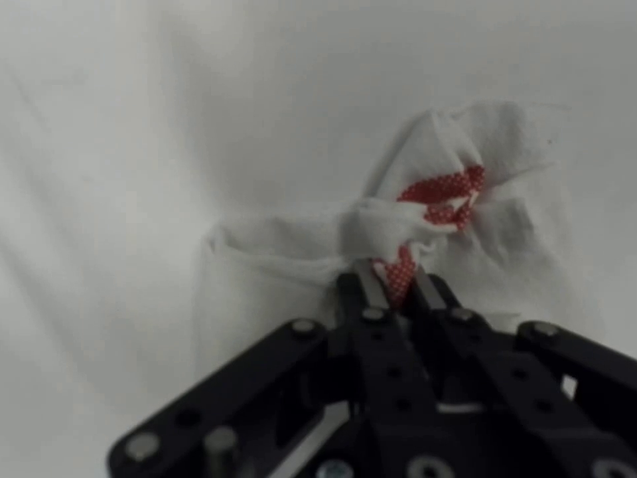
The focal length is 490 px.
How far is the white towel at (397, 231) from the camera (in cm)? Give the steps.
Real size ≈ 13.2 cm
Edges: (202, 254), (563, 213)
Apparent size = √((563 − 202)² + (254 − 213)²) = 363 px
Depth = focal length × real size / apparent size = 490 × 13.2 / 363 = 17.8 cm
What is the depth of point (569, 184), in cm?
17.3
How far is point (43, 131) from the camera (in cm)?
17.4
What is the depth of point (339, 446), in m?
0.089
